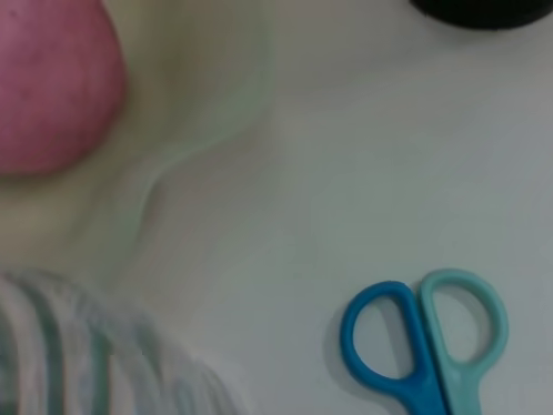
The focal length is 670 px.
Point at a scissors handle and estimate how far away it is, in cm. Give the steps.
Position in the image: (418, 391)
Endpoints: (360, 382), (434, 362)
Apparent size = sqrt((434 - 360)^2 + (382 - 362)^2) = 77 px
Physical size: about 2.4 cm
Distance from the camera = focal length * physical size / apparent size = 670 * 2.4 / 77 = 20.9 cm
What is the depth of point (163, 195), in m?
0.224
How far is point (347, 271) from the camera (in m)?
0.221
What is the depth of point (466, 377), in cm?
20.8
